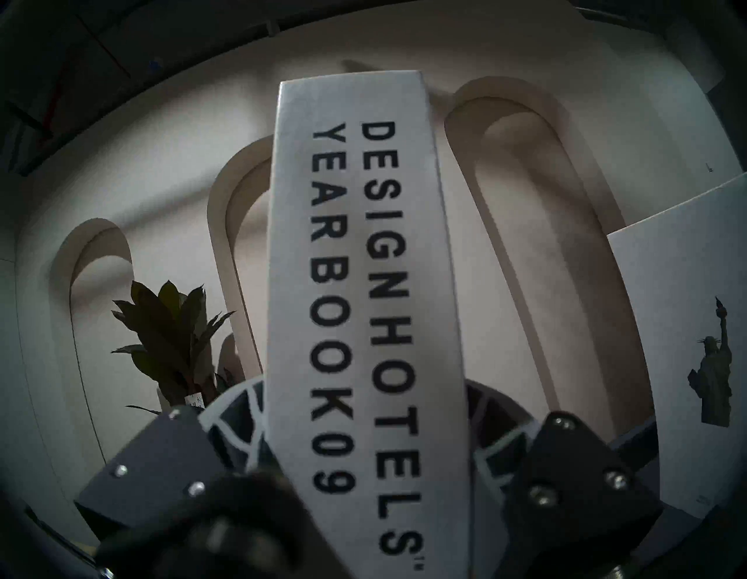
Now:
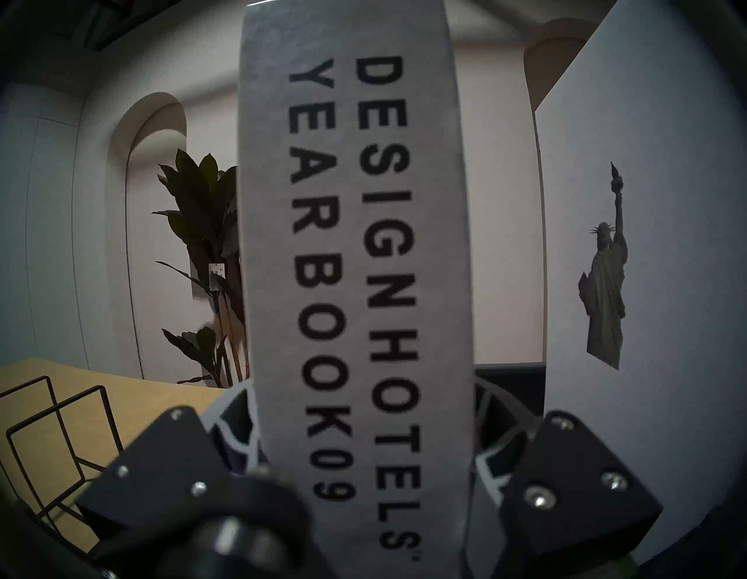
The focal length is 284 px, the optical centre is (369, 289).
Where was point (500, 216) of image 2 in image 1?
[466, 277]
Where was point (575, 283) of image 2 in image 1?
[685, 376]
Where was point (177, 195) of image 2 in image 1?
[137, 329]
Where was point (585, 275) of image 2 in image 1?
[694, 371]
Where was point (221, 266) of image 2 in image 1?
[198, 397]
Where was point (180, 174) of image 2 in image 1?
[138, 308]
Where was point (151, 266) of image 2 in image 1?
[114, 406]
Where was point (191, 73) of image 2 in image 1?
[128, 195]
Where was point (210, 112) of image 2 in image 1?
[155, 233]
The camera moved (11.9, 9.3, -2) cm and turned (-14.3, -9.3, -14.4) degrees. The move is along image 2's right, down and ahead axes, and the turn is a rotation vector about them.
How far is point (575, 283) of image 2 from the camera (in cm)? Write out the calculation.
In image 1: (685, 376)
Lens distortion: too large to triangulate
Estimated depth: about 15.7 cm
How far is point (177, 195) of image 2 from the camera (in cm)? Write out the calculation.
In image 1: (137, 329)
Lens distortion: too large to triangulate
Estimated depth: about 111.5 cm
